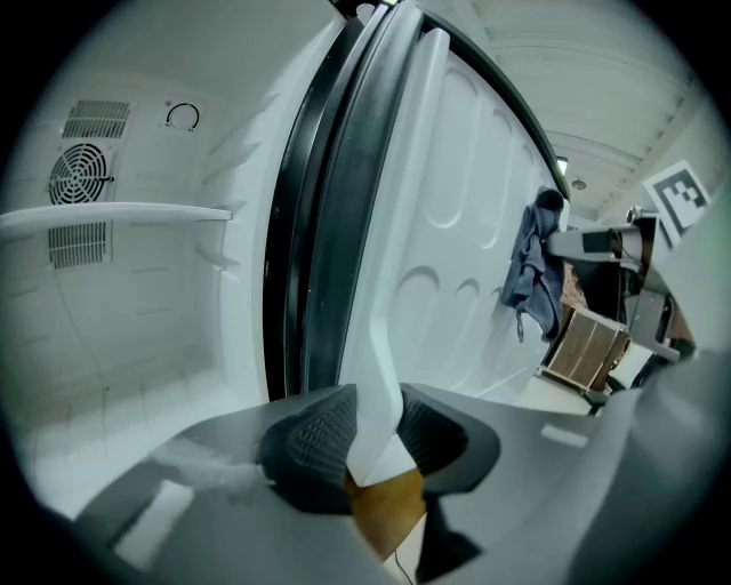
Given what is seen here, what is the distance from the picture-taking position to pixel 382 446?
0.092 m

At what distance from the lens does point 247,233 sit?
0.301ft

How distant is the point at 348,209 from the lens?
7.7cm

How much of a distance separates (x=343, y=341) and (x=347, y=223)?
65 mm

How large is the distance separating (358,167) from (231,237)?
9.9cm

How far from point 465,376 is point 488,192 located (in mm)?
208

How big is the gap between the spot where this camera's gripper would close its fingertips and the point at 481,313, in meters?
0.122

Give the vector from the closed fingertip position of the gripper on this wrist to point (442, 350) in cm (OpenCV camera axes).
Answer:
(6.0, -0.2, 4.6)

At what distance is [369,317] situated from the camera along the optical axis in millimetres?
89

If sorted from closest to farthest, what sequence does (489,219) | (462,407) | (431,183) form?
(462,407)
(431,183)
(489,219)

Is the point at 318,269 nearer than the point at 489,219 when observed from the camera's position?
Yes

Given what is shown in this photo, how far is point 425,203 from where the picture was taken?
99 millimetres

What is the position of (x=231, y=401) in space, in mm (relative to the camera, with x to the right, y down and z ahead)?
(-166, 123, 151)

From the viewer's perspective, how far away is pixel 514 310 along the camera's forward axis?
19.4 cm

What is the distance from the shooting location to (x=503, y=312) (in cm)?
18.1

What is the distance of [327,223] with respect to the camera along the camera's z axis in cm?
7.7

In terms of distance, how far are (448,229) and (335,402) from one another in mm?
135

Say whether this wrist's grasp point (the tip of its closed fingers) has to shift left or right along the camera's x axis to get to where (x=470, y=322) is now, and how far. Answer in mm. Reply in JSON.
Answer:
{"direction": "right", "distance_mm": 89}

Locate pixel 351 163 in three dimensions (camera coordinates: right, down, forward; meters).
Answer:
(-0.010, -0.063, 0.069)

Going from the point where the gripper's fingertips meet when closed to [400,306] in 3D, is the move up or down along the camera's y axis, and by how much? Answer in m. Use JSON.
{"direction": "up", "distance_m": 0.047}

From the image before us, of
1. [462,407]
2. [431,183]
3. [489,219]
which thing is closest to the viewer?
[462,407]

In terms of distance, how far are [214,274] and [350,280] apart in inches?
5.25

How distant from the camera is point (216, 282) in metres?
0.120

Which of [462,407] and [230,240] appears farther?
[230,240]

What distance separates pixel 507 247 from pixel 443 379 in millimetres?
159

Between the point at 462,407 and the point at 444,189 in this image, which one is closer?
the point at 462,407

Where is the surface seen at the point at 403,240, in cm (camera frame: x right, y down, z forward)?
(1.5, -2.8, 8.1)
